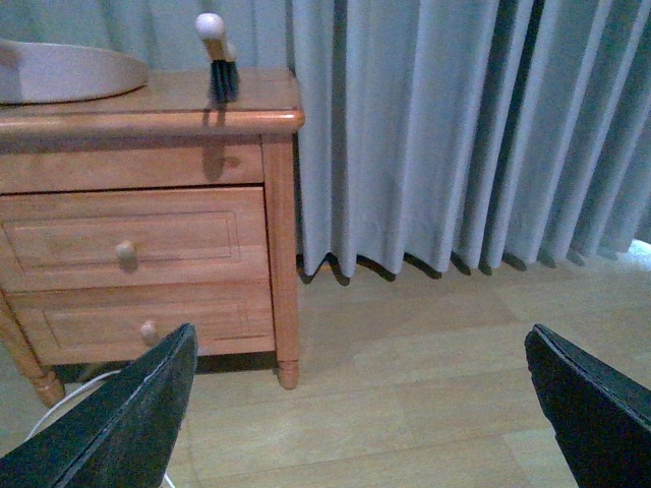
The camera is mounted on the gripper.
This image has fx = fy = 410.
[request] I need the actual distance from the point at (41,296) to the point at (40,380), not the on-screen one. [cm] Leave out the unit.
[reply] 18
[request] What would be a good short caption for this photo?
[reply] Wooden dresser beside a pleated curtain
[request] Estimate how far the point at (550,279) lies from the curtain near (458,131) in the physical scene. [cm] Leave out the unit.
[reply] 53
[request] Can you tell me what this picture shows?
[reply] A wooden chest of drawers with a few things on top stands on a pale wood-look floor beside a long curtain, with dark gripper fingers at the lower corners.
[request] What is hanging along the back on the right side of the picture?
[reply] A blue-grey curtain
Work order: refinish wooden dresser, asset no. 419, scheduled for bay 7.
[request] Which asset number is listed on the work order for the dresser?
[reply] The asset number listed is 419.
